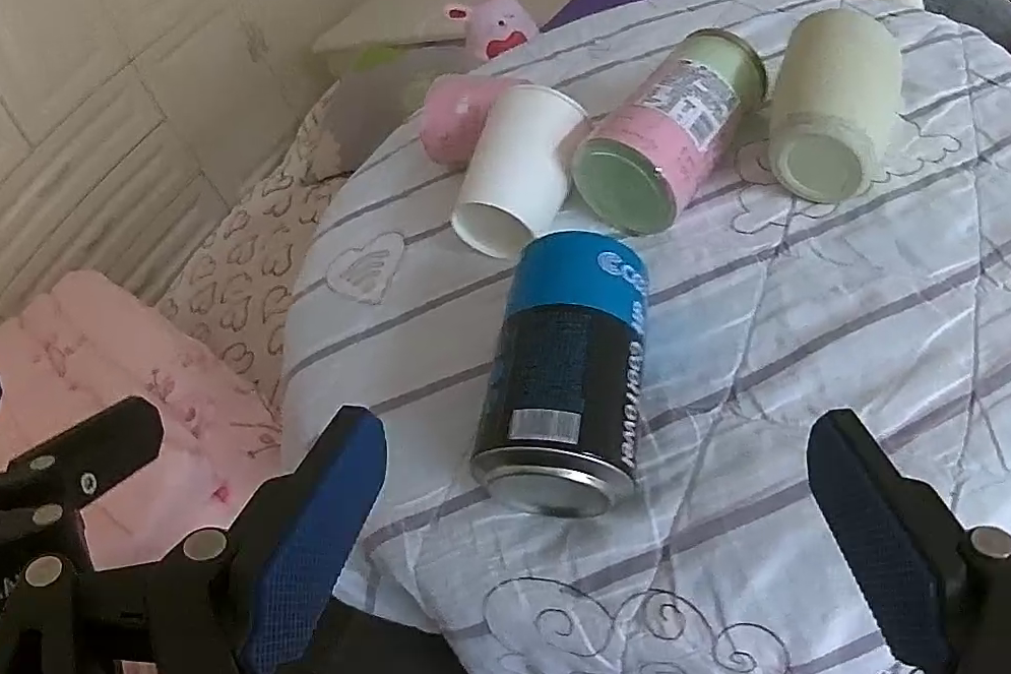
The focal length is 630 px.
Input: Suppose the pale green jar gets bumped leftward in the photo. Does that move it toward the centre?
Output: yes
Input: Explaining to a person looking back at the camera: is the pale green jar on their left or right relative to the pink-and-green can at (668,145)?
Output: left
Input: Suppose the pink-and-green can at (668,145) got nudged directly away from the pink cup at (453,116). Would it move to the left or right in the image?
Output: right
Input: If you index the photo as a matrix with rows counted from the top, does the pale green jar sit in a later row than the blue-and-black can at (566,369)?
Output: no
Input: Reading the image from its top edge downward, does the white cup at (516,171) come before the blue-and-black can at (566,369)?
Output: yes
